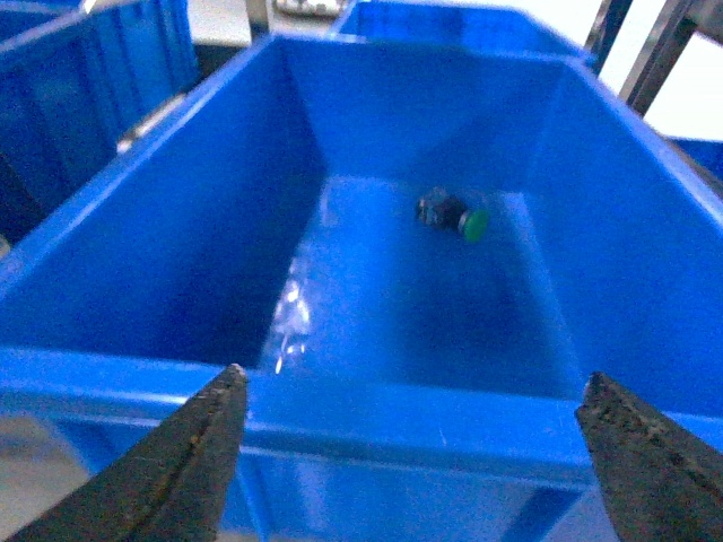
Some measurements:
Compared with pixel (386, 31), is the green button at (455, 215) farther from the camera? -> no
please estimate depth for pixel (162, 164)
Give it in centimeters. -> around 27.8 centimeters
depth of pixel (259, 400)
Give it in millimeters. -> around 140 millimeters
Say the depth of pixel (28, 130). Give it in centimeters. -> around 43.3 centimeters
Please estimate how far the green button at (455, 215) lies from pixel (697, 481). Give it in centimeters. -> around 44.6 centimeters
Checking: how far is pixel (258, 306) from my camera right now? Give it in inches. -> around 16.2 inches
